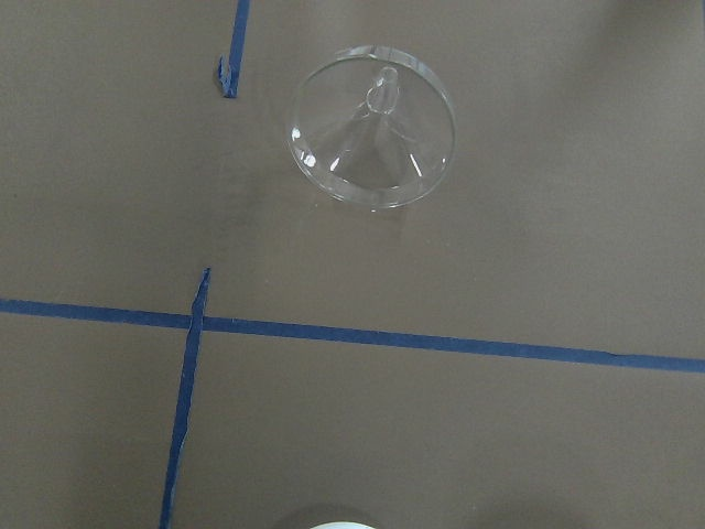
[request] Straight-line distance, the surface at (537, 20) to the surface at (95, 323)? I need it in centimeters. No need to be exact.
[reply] About 42cm
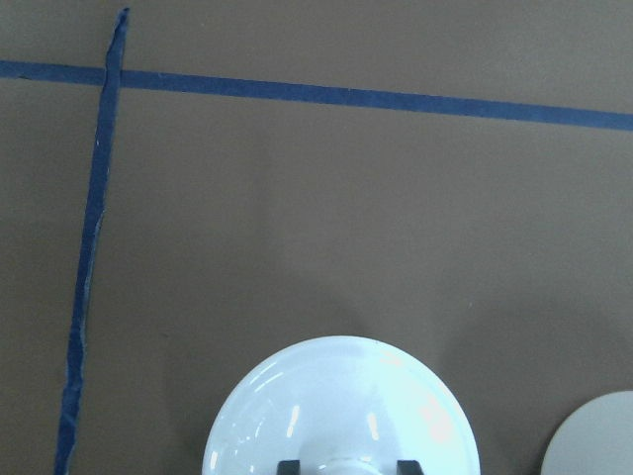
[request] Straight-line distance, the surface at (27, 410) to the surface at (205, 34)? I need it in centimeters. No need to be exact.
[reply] About 21cm
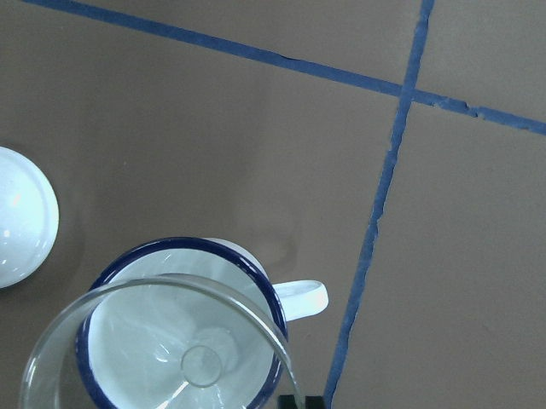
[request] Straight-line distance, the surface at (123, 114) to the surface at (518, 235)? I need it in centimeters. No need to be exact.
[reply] About 32cm
